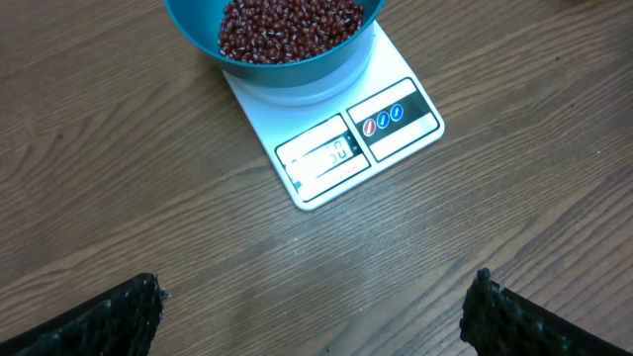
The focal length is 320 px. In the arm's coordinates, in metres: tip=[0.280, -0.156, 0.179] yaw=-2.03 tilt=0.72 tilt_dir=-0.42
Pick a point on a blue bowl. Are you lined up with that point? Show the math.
Blue bowl: pixel (196, 15)
Going straight down, the gripper lands at: (323, 276)
Gap right in the picture ≈ -0.101 m
Gap up in the picture ≈ 0.202 m
Picture right, in the arm's axes = (cos(yaw), sin(yaw)) = (cos(-2.03), sin(-2.03)) = (-0.443, -0.896)
Picture up, in the arm's axes = (-sin(yaw), cos(yaw)) = (0.896, -0.443)
Move = gap right × picture right + gap up × picture up = -0.101 × (-0.443, -0.896) + 0.202 × (0.896, -0.443) = (0.226, 0.001) m
Target = tip + move = (0.280, -0.156) + (0.226, 0.001) = (0.506, -0.155) m
Distance to move = √(0.226² + 0.001²) = 0.226 m
Lined up (within 0.02 m)? 0.226 ≥ 0.02, so no
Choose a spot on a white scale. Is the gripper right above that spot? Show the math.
White scale: pixel (341, 125)
Going straight down, the gripper lands at: (323, 276)
Gap right in the picture ≈ 0.017 m
Gap up in the picture ≈ 0.129 m
Picture right, in the arm's axes = (cos(yaw), sin(yaw)) = (cos(-2.03), sin(-2.03)) = (-0.443, -0.896)
Picture up, in the arm's axes = (-sin(yaw), cos(yaw)) = (0.896, -0.443)
Move = gap right × picture right + gap up × picture up = 0.017 × (-0.443, -0.896) + 0.129 × (0.896, -0.443) = (0.108, -0.072) m
Target = tip + move = (0.280, -0.156) + (0.108, -0.072) = (0.388, -0.228) m
Distance to move = √(0.108² + (-0.072)²) = 0.130 m
Lined up (within 0.02 m)? 0.130 ≥ 0.02, so no
